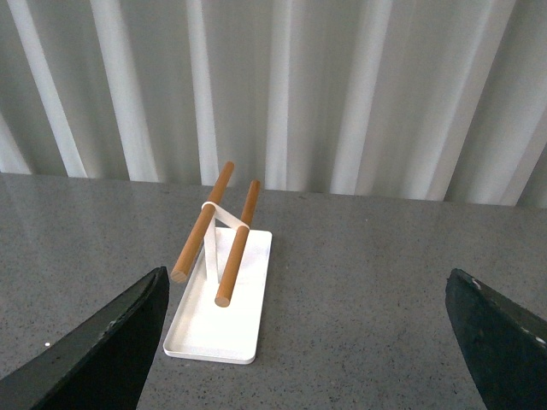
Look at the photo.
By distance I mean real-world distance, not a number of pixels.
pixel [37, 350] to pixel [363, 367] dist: 0.370 metres
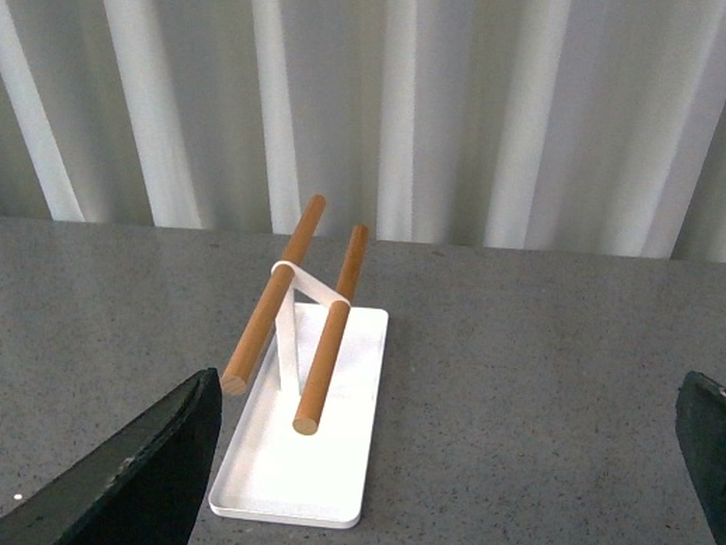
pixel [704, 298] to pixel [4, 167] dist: 0.904 metres
